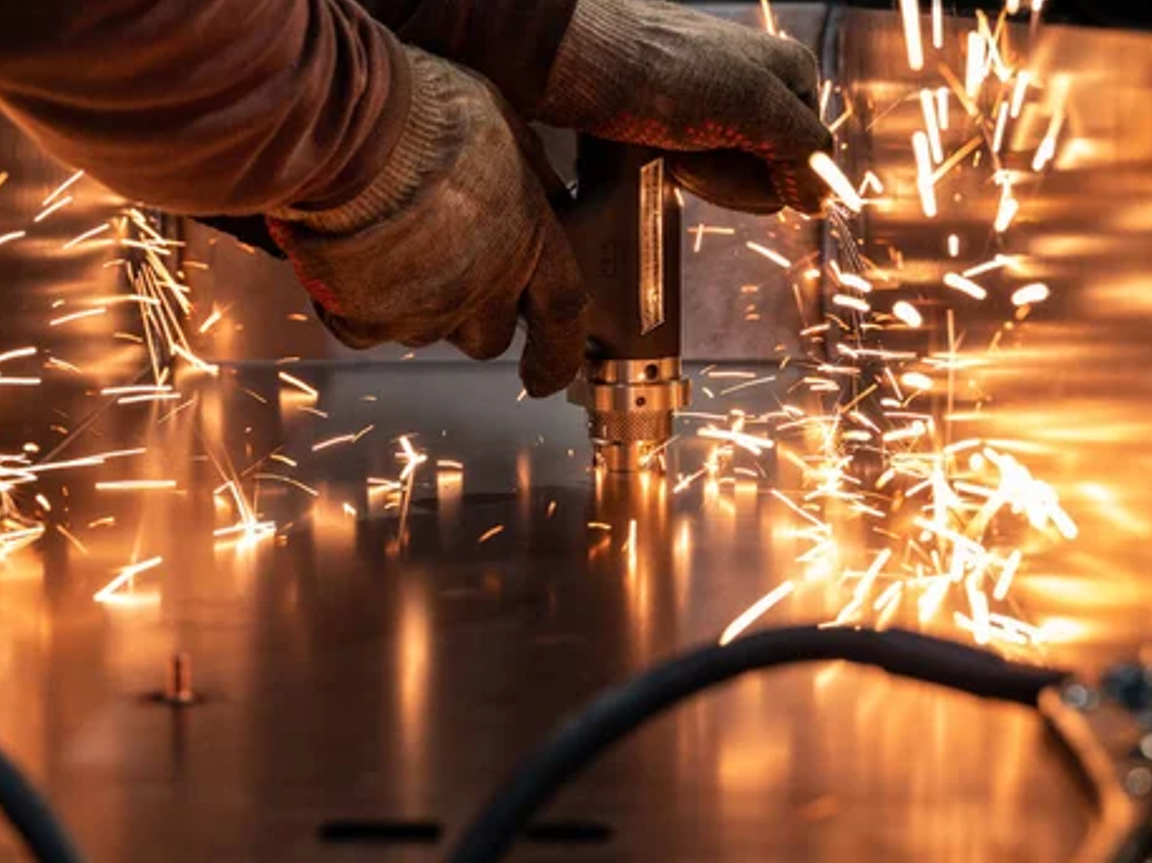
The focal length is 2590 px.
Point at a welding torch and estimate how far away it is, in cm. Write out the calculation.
Position in the image: (640, 285)
Endpoints: (614, 471), (657, 149)
Apparent size = sqrt((657 - 614)^2 + (471 - 149)^2) = 325 px
Real size: about 18.0 cm
Distance from the camera = focal length * real size / apparent size = 2590 * 18.0 / 325 = 143.4 cm
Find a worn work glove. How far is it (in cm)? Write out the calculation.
Position in the image: (448, 240)
Endpoints: (408, 51), (552, 393)
Apparent size = sqrt((552 - 408)^2 + (393 - 51)^2) = 371 px
Real size: about 18.0 cm
Distance from the camera = focal length * real size / apparent size = 2590 * 18.0 / 371 = 125.7 cm
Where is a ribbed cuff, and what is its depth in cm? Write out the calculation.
Position in the image: (403, 157)
Endpoints: (335, 232), (448, 79)
Apparent size = sqrt((448 - 335)^2 + (232 - 79)^2) = 190 px
Real size: about 9.0 cm
Distance from the camera = focal length * real size / apparent size = 2590 * 9.0 / 190 = 122.7 cm
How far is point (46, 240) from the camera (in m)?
1.61
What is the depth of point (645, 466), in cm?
152.3
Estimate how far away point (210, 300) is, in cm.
190.3
